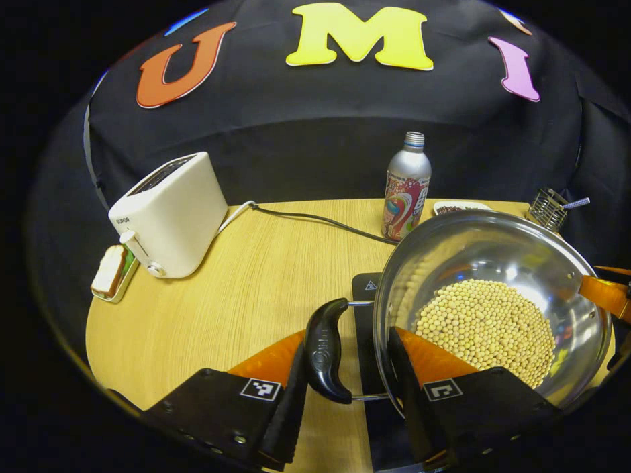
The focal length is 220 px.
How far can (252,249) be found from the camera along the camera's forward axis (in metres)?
0.343

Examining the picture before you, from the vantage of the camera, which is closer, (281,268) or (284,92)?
(281,268)

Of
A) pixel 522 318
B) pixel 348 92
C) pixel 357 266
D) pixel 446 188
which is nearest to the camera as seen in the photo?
pixel 522 318

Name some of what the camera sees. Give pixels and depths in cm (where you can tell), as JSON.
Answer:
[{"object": "bottle", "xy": [407, 190], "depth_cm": 25.4}, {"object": "white toaster", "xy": [165, 214]}, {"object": "black induction cooktop", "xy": [364, 291], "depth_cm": 24.9}, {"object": "wooden table", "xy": [252, 291], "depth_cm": 27.5}, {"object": "steel pot", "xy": [521, 264], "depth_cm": 15.9}, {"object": "small tray", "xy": [110, 272]}]

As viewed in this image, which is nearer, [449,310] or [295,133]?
[449,310]

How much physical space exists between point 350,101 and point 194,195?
39.1 cm

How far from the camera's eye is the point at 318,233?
0.359 m

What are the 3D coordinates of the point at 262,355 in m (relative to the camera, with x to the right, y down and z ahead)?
(-0.035, 0.078, 0.106)

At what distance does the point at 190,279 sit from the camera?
0.979ft

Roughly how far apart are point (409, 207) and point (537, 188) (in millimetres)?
669

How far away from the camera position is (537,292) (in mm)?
140

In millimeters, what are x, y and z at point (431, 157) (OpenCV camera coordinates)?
(295, -243, 468)

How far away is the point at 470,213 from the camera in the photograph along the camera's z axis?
0.540 feet

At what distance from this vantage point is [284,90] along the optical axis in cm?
37.8

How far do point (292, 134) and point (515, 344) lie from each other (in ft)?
1.901

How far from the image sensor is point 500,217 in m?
0.158

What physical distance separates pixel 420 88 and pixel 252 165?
46.6 centimetres

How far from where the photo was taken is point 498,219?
0.522 feet
